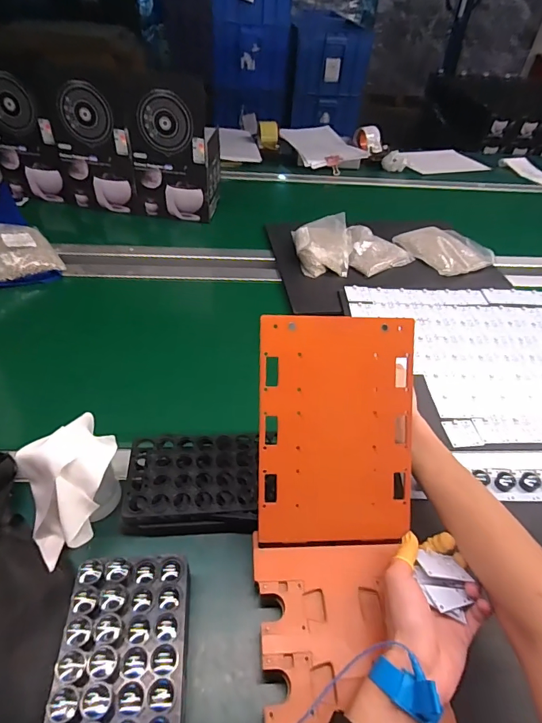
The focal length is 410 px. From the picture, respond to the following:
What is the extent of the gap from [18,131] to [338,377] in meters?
0.961

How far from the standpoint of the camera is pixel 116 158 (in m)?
0.921

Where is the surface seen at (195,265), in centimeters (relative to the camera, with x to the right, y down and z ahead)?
(-16.0, -20.4, 87.3)

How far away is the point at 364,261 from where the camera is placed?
0.871m

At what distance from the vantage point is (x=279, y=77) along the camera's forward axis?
2.115 m

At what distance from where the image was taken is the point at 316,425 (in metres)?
0.426

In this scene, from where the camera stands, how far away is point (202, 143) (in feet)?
2.900

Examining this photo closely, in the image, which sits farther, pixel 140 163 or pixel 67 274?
pixel 140 163

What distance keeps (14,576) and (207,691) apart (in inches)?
8.60

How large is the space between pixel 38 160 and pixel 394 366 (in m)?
0.975

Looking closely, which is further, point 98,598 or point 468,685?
point 468,685

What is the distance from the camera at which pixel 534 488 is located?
524 mm

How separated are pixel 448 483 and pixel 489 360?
0.339 m

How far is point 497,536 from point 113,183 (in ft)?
3.285

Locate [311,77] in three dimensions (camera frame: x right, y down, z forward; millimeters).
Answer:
(206, -1444, 2098)

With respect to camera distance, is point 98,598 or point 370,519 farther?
point 370,519

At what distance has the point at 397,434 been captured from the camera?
1.409 ft

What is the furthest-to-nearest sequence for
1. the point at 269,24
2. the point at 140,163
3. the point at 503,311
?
the point at 269,24 → the point at 140,163 → the point at 503,311

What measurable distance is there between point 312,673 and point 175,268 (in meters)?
0.730

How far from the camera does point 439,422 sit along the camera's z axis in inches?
23.51

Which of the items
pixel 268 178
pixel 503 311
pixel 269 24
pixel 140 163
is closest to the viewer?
pixel 503 311

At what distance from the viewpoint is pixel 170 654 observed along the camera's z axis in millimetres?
348

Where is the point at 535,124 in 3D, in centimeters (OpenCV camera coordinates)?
(139.0, -124.5, 217.0)
